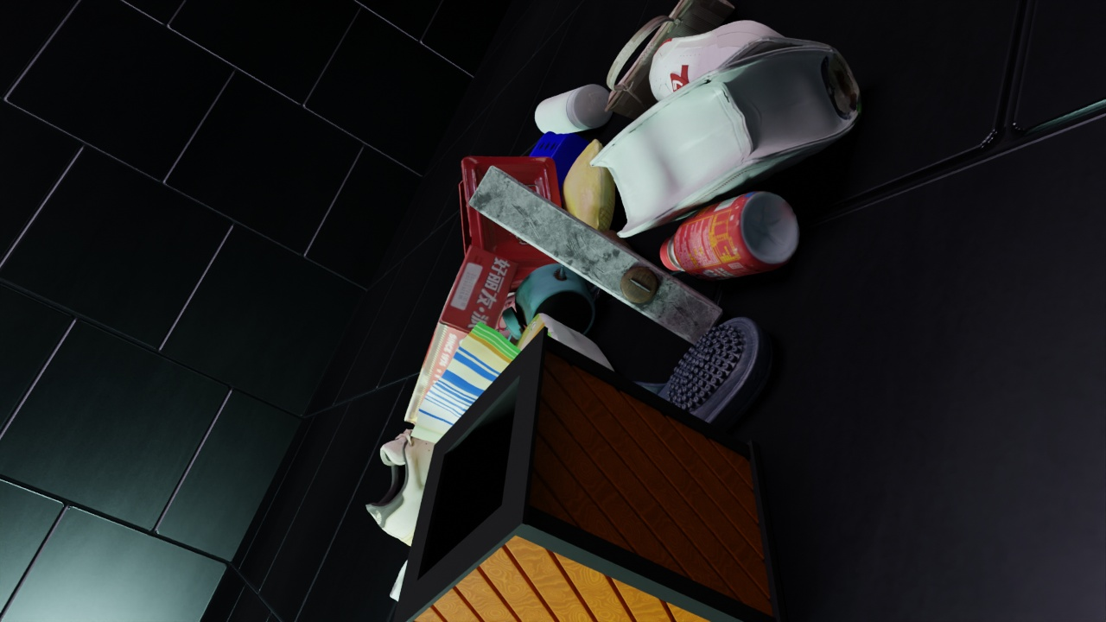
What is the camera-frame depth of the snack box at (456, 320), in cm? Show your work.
Edge pixels: (484, 249), (412, 423)
True size across the view ≈ 21.8 cm
Apparent size = sqrt((484 - 412)^2 + (423 - 249)^2) = 188 px
Focal length ≈ 790 px
Distance from the camera = focal length * true size / apparent size = 790 * 21.8 / 188 = 91.6 cm
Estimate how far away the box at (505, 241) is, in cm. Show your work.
Edge pixels: (510, 156), (510, 290)
True size across the view ≈ 17.2 cm
Apparent size = 290 - 156 = 134 px
Distance from the camera = focal length * true size / apparent size = 790 * 17.2 / 134 = 101.4 cm
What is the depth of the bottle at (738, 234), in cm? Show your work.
Edge pixels: (659, 253), (799, 226)
True size across the view ≈ 11.6 cm
Apparent size = sqrt((799 - 659)^2 + (253 - 226)^2) = 143 px
Distance from the camera = focal length * true size / apparent size = 790 * 11.6 / 143 = 64.1 cm
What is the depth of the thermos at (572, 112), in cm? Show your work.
Edge pixels: (533, 116), (608, 100)
True size across the view ≈ 12.6 cm
Apparent size = sqrt((608 - 533)^2 + (116 - 100)^2) = 77 px
Distance from the camera = focal length * true size / apparent size = 790 * 12.6 / 77 = 129.3 cm
